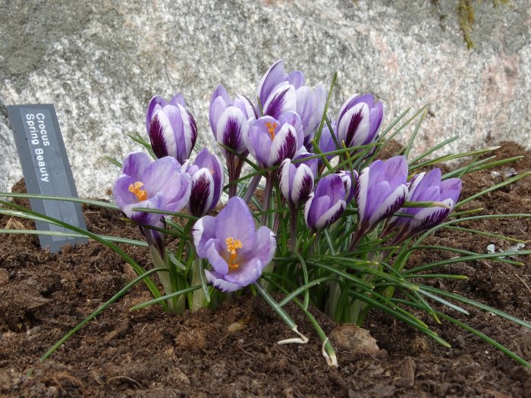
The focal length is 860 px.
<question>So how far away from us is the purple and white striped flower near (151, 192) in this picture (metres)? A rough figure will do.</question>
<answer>~0.35 metres</answer>
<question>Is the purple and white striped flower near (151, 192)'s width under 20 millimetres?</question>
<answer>No</answer>
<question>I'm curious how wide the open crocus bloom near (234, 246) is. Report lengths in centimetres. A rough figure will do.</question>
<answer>~4 centimetres</answer>
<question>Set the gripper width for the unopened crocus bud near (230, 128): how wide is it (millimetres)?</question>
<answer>~19 millimetres</answer>
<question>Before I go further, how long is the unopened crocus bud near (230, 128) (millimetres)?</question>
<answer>~45 millimetres</answer>
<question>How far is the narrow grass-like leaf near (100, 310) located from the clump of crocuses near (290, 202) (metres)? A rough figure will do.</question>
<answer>~0.09 metres</answer>
